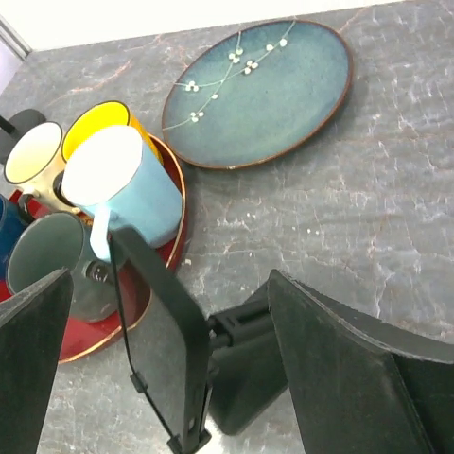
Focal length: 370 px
What is the distance between the camera and the dark phone at (157, 359) (m)?
Around 0.197 meters.
Left/right offset of the dark phone at (157, 359) with respect to the end effector (m)?
Approximately 0.007 meters left.
